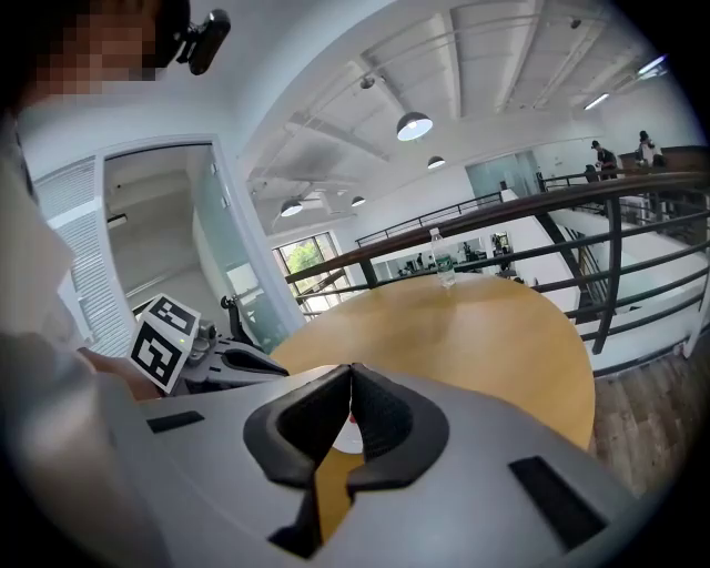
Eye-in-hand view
**Question:** Tell me which of the spot at column 286, row 173 and the spot at column 409, row 281 sits nearer to the lens.
**Answer:** the spot at column 409, row 281

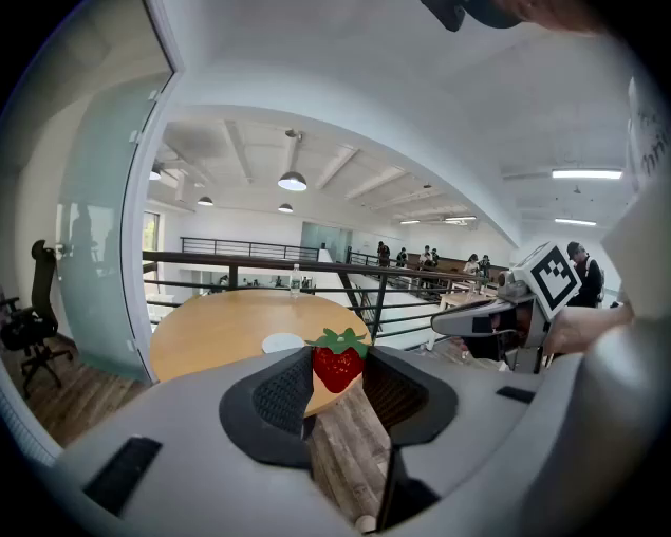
**Question:** Tell me which of the spot at column 231, row 185 and the spot at column 394, row 402 sits nearer to the lens.
**Answer:** the spot at column 394, row 402

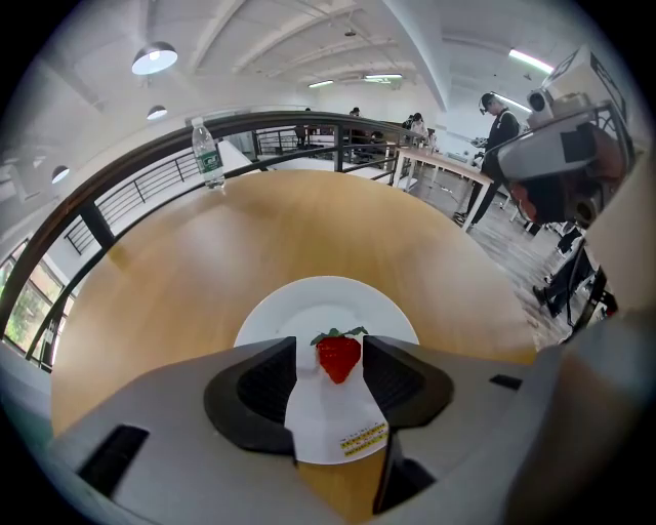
**Question:** Tell me which of the spot at column 210, row 291 and the spot at column 306, row 210 sits nearer to the lens.
**Answer:** the spot at column 210, row 291

